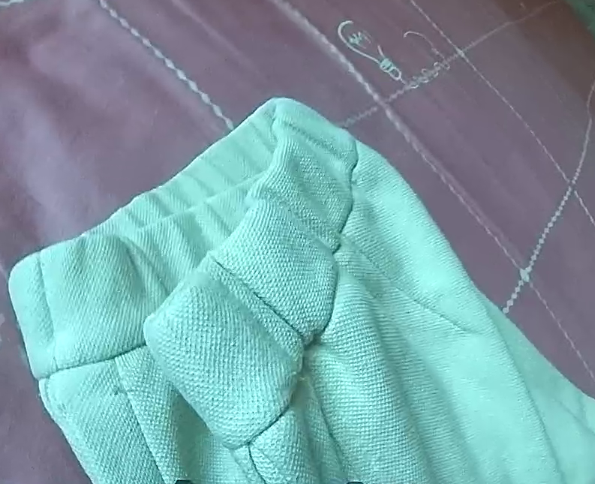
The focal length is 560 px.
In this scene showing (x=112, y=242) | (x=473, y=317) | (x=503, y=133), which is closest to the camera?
(x=112, y=242)

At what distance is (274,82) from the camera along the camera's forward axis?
306 millimetres

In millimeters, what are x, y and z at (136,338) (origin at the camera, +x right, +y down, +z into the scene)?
(-45, 26, 152)

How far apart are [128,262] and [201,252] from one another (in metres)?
0.025

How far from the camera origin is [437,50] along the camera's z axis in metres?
0.439

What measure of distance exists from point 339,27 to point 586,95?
493 mm

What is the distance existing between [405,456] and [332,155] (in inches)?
4.77

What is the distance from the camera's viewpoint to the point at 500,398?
184mm

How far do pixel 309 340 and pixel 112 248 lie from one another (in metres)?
0.066

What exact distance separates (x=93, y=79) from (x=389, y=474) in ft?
0.666

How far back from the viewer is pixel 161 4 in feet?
0.958

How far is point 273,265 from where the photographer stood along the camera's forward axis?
0.173 metres

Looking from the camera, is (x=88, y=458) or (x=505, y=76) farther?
(x=505, y=76)

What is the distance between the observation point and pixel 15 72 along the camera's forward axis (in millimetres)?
214

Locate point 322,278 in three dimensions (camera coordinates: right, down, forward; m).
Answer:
(0.008, 0.012, 0.177)

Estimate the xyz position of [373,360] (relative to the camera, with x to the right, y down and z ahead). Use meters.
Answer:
(0.023, 0.035, 0.164)

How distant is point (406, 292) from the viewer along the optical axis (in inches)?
7.73

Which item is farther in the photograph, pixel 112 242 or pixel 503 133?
pixel 503 133

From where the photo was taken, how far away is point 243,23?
32.5 cm

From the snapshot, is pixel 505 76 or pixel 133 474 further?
pixel 505 76

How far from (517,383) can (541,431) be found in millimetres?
20

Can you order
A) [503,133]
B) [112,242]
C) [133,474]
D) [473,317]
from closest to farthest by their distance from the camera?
1. [133,474]
2. [112,242]
3. [473,317]
4. [503,133]

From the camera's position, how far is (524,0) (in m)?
0.802
